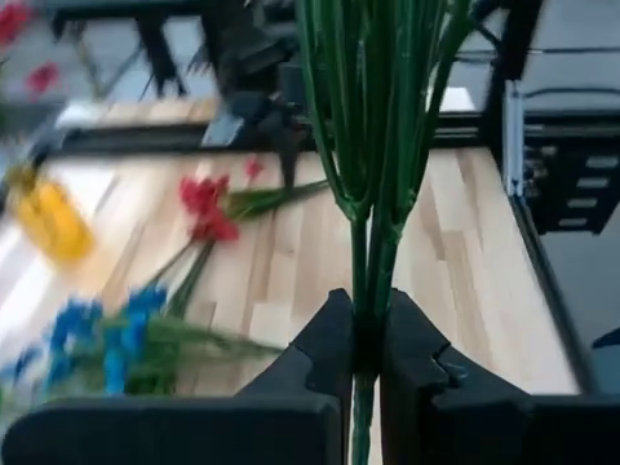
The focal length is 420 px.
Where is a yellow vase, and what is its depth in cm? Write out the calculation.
Location: (49, 218)
Edges: (18, 167), (76, 261)
Size in pixels = sqrt((76 - 18)**2 + (261 - 167)**2) = 110 px
True size ~ 13.2 cm
Depth = focal length * true size / size in pixels = 420 * 13.2 / 110 = 50.4 cm
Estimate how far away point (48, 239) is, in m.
0.515
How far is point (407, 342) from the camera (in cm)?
7.5
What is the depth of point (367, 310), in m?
0.092
